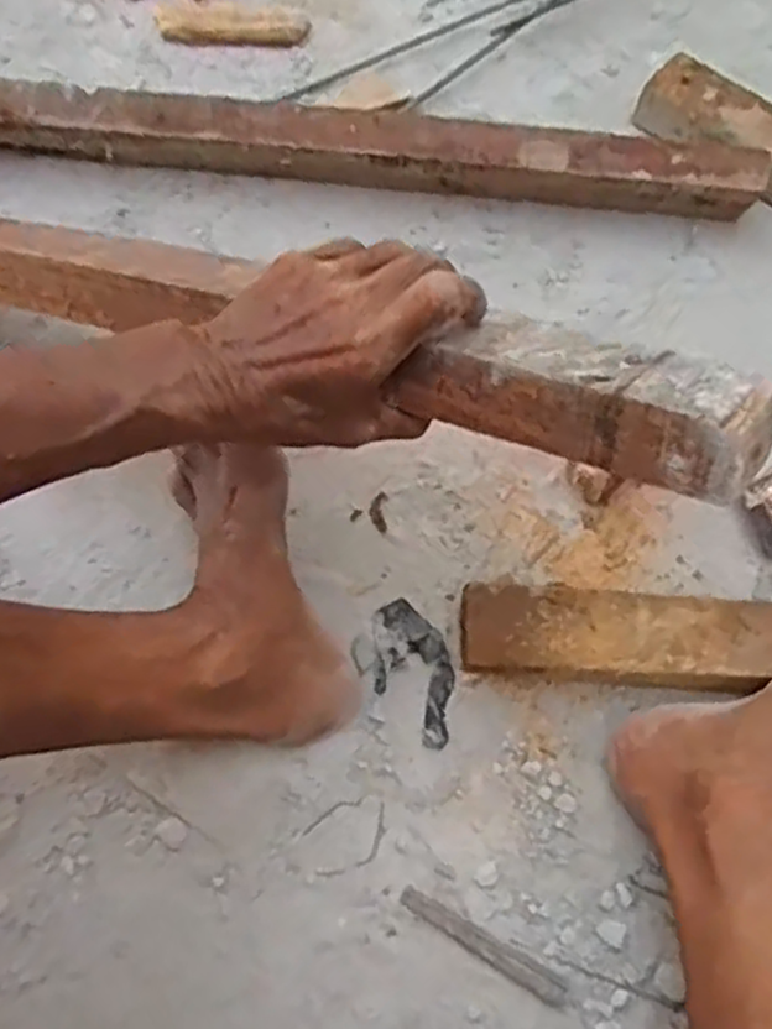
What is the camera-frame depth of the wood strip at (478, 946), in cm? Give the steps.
Opposite edges: (404, 889), (566, 999)
Actual size across the line of sight ≈ 11.0 cm
Size in pixels = √((566 − 404)² + (999 − 889)²) = 196 px
Focal length ≈ 920 px
Distance from the camera = focal length × actual size / size in pixels = 920 × 11.0 / 196 = 51.6 cm
